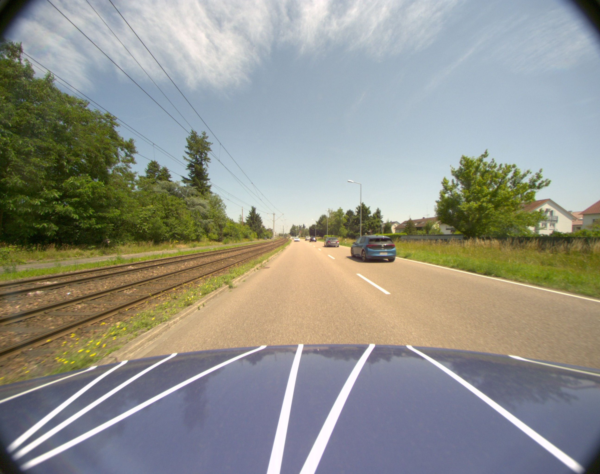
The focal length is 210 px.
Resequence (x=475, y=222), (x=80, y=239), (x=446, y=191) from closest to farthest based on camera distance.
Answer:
(x=80, y=239), (x=475, y=222), (x=446, y=191)

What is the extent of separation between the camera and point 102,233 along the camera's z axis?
1894 centimetres

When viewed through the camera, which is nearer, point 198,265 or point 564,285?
point 564,285

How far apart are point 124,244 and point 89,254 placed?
4733 millimetres

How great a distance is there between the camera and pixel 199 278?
890cm

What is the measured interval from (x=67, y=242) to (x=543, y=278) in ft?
88.5

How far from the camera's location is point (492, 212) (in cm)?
2103

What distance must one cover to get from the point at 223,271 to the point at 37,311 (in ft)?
19.0

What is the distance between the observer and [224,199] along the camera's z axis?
155 ft

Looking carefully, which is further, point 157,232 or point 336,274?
point 157,232

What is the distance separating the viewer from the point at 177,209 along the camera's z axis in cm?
2867

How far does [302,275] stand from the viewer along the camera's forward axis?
9214mm

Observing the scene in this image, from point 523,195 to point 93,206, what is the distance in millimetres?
37833

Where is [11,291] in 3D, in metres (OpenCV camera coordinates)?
(-8.71, 1.65, 6.38)

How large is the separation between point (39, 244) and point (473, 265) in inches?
1078

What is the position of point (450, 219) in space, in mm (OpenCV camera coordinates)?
(17663, -2032, 24714)

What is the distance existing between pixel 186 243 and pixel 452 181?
36.6 meters

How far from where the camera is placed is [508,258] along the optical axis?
1086 cm

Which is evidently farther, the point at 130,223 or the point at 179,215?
the point at 179,215

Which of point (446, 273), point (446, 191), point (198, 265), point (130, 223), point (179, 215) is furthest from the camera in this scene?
point (179, 215)

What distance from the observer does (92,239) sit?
17488 mm

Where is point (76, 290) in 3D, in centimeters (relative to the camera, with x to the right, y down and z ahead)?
(-691, 166, 653)

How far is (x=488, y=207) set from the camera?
21315mm
